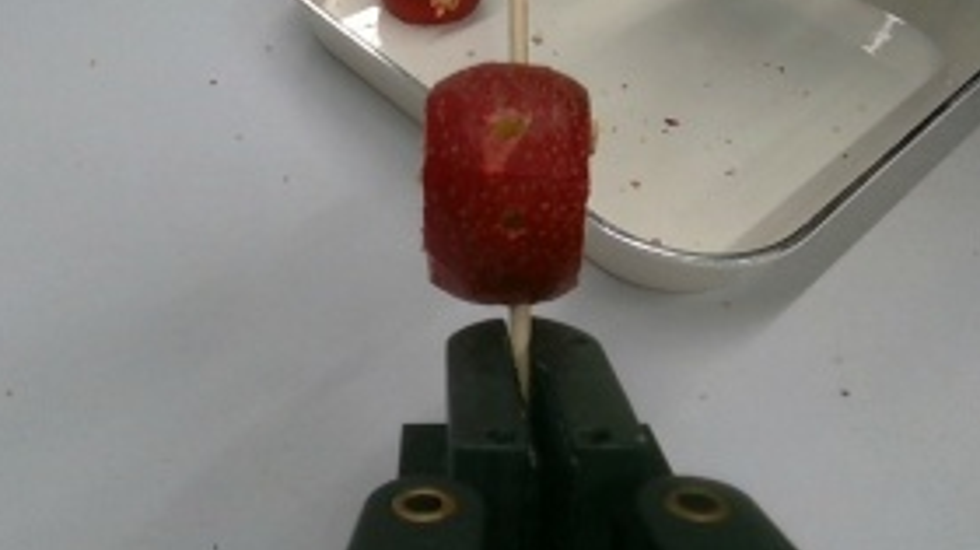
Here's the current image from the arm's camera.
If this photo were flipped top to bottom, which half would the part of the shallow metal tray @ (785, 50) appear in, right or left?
right

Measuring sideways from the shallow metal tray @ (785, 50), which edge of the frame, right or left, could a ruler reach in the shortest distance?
right

